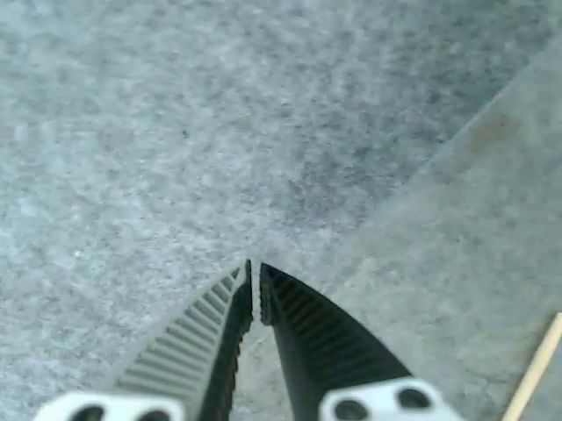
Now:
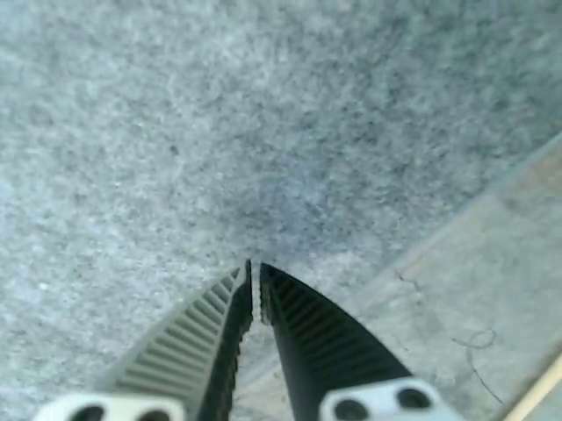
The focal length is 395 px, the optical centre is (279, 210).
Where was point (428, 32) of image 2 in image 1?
[368, 42]
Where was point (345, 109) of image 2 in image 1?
[313, 101]
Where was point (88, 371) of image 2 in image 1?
[106, 344]
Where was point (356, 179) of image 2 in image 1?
[327, 160]
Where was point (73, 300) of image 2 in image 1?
[100, 268]
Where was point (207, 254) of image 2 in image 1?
[210, 227]
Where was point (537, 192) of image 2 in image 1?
[481, 173]
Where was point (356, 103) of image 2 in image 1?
[321, 96]
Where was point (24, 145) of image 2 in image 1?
[75, 129]
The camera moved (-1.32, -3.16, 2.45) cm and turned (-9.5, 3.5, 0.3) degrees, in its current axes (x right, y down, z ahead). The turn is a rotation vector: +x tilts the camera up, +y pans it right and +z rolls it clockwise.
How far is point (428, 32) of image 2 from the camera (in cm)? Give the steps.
Match in image 1: (368, 42)
Lens distortion: small
Without the rotation = (368, 42) rotated by (9.5, -3.5, -0.3) degrees = (349, -40)
Disparity in x = 349 − 428 = -79 px
Pixels from centre = 349 − 279 = 70 px
Depth = (focal length × move right − pixels from centre × move ahead) / disparity = (395 × (-1.32) − 70 × 2.45) / (-79) = (-521.4 − 171.5) / (-79) = -692.9 / (-79) = 8.8 cm
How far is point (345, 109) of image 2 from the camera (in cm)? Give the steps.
Match in image 1: (313, 101)
Lens distortion: small
Without the rotation = (313, 101) rotated by (9.5, -3.5, -0.3) degrees = (289, 27)
Disparity in y = 27 − 109 = -82 px
Pixels from centre = 27 − 210 = -183 px
Depth = (focal length × move down − pixels from centre × move ahead) / disparity = (395 × (-3.16) − (-183) × 2.45) / (-82) = (-1248.2 − (-448.35)) / (-82) = -799.85 / (-82) = 9.8 cm
